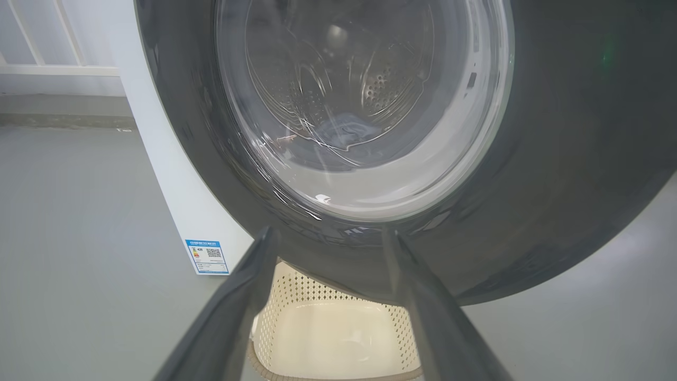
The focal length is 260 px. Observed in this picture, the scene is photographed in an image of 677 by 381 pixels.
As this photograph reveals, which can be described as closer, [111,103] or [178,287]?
[178,287]

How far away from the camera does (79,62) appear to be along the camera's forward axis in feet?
3.41

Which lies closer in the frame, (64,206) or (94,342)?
(94,342)

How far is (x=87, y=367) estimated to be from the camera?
16.98 inches

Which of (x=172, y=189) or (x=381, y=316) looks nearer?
(x=172, y=189)

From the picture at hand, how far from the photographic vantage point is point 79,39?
98.6cm

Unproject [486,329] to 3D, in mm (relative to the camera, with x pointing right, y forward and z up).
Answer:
(321, 561, -276)

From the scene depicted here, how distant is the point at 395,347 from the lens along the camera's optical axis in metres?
0.50

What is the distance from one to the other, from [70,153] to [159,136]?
95.6 centimetres

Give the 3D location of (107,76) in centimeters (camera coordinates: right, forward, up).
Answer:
(-105.8, 112.0, 57.7)

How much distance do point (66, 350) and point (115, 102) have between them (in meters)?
1.16

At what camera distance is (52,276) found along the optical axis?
56.0cm

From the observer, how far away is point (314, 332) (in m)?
0.53

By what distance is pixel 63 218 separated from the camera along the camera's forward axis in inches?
27.60

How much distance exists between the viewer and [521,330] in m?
0.57

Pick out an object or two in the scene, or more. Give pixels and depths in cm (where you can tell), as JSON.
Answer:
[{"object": "blue label", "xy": [207, 256], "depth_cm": 54.0}, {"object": "basket", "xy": [338, 328], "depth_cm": 53.8}, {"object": "door", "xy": [555, 186]}]

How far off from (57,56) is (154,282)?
1.21m

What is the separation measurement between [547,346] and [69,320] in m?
1.00
